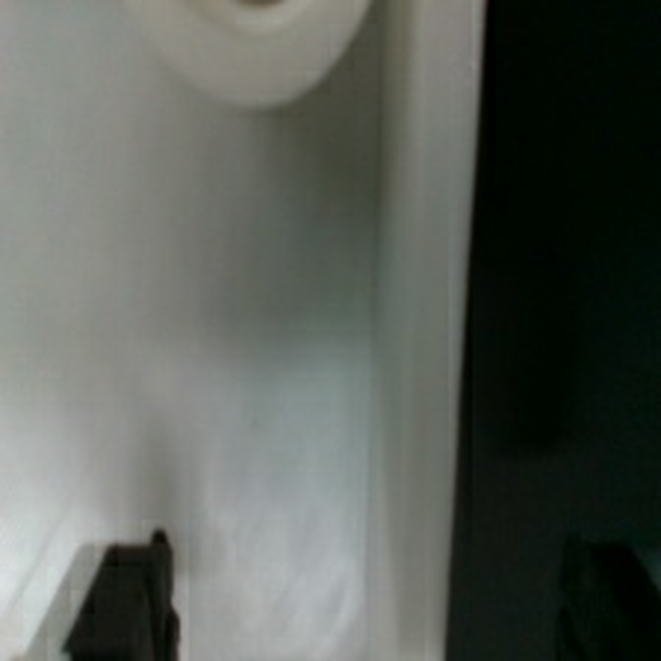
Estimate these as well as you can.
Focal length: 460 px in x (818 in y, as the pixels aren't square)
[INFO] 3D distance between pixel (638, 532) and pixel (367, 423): 3 inches
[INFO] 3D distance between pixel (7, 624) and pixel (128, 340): 2 inches
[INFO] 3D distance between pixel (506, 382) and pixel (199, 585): 3 inches
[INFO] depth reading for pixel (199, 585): 4 inches
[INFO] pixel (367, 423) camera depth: 4 inches
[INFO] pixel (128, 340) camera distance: 4 inches
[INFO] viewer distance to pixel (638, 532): 5 inches
